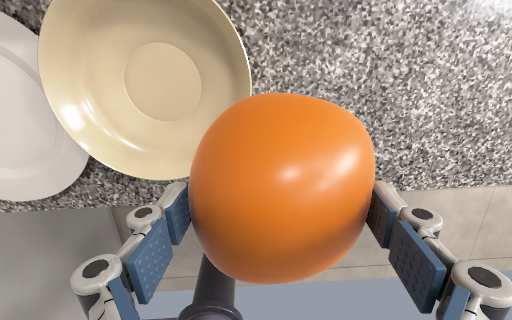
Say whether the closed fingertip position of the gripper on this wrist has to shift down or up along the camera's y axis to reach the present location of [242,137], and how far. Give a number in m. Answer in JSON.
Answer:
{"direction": "up", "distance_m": 0.034}

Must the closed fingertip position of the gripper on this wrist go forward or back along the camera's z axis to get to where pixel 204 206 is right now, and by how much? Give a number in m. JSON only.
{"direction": "back", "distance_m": 0.028}

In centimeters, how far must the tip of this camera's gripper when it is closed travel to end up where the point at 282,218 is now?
4.0

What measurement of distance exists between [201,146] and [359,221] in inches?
3.50

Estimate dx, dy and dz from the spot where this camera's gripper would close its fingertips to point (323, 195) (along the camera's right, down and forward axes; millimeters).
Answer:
(16, -9, -38)

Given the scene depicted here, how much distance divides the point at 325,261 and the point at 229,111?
0.094 m

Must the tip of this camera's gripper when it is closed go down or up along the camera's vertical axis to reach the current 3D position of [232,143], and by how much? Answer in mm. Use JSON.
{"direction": "up", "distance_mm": 32}

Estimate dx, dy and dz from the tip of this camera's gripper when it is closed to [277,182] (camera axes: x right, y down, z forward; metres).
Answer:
(-0.003, -0.015, -0.040)

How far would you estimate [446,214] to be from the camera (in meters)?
1.602

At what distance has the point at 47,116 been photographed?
37.5cm

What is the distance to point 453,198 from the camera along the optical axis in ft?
5.110

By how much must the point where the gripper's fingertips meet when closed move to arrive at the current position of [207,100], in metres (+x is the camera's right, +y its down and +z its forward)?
(-0.085, -0.114, 0.231)

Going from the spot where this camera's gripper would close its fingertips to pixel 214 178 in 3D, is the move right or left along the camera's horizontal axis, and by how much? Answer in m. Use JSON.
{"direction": "left", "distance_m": 0.030}

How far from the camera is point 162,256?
10.5 cm

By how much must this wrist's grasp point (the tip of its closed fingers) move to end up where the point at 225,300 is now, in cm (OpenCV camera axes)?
(-9.1, 34.1, 49.7)

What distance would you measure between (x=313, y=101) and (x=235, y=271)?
0.318 feet

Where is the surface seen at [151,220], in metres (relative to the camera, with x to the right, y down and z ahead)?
(-0.046, 0.027, 0.108)

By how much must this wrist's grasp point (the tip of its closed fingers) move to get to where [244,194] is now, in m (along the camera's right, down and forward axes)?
(-0.016, -0.010, -0.039)

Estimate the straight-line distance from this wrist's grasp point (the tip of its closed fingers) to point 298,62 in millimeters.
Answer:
287

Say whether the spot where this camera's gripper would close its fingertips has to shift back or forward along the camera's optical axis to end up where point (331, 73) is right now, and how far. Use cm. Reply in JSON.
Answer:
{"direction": "forward", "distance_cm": 23.3}
